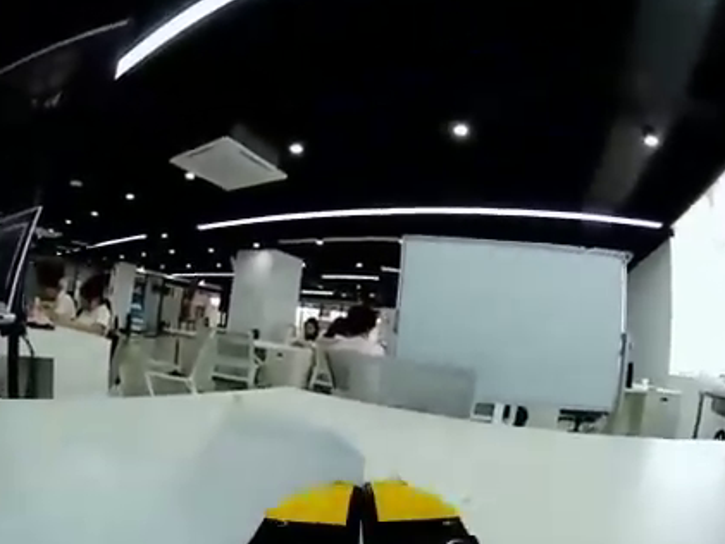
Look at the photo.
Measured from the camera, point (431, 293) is 1.31m away.
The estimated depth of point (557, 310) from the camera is 1.18m.
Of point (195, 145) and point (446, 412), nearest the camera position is point (446, 412).
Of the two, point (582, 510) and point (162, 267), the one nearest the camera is point (582, 510).
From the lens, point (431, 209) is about 4.43m away.
